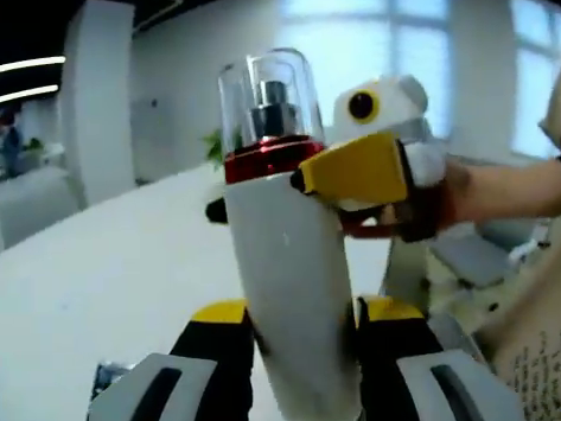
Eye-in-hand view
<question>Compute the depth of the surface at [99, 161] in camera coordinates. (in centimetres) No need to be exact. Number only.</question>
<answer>214</answer>
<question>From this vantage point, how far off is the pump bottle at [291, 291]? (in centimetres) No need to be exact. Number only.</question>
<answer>8</answer>
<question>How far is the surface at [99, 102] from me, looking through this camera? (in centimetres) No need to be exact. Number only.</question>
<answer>194</answer>
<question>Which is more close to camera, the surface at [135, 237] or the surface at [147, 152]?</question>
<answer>surface at [135, 237]</answer>
